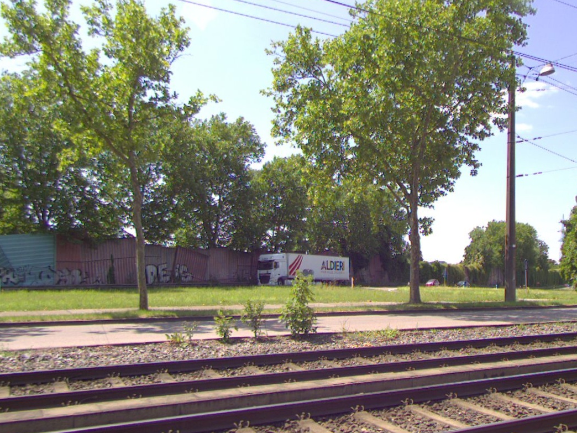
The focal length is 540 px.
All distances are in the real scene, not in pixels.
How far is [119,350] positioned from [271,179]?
192 feet

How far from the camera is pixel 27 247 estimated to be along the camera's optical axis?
4565 cm

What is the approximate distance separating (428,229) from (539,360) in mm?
16449

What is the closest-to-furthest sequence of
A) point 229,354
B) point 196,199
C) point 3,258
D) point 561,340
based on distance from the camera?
1. point 229,354
2. point 561,340
3. point 3,258
4. point 196,199

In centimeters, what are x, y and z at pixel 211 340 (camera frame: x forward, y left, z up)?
(1009, 143, -222)

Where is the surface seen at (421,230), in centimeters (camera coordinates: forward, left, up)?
(2435, -605, -63)

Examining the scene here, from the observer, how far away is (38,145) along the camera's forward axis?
46.2 m

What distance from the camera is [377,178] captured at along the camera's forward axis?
86.4 ft

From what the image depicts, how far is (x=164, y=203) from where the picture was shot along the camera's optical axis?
52385 millimetres

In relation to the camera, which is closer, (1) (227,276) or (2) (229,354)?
(2) (229,354)

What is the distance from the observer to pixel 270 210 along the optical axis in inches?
2776

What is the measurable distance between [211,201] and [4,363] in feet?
187

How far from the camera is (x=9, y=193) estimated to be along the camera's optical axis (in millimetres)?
54576

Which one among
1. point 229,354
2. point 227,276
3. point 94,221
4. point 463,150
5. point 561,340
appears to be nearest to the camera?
point 229,354

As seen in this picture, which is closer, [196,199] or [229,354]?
[229,354]

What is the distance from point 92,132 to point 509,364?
14839 mm

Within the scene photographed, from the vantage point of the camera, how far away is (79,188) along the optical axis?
154ft

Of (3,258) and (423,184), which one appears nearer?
(423,184)

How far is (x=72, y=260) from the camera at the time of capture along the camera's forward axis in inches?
1911

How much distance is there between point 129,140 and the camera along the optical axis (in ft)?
64.3

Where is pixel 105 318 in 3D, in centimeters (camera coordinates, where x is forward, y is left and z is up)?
(1641, 545, -293)

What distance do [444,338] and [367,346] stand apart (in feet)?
5.97

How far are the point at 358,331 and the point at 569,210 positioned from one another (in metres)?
59.3
